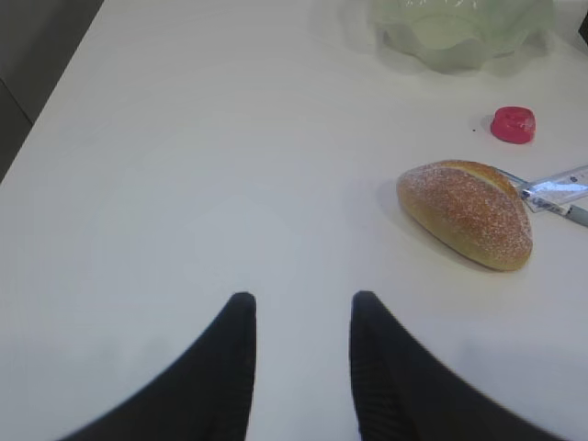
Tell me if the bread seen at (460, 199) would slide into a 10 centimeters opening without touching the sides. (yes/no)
yes
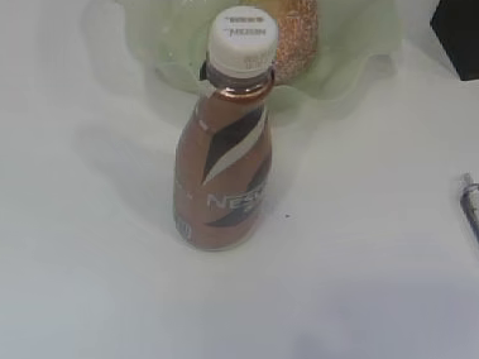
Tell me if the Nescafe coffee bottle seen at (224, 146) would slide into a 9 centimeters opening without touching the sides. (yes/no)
yes
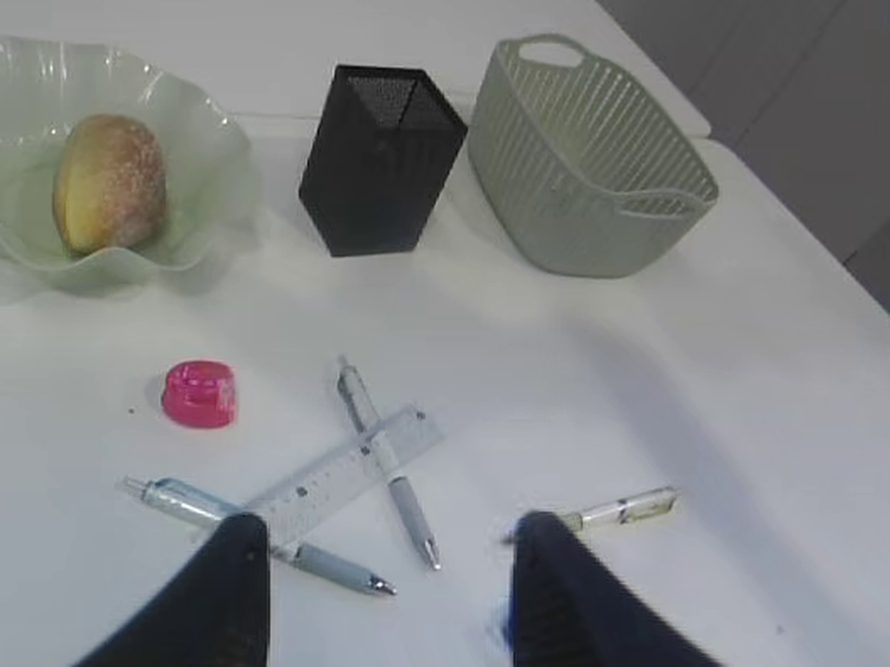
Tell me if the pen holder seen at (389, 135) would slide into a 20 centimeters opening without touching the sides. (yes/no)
yes
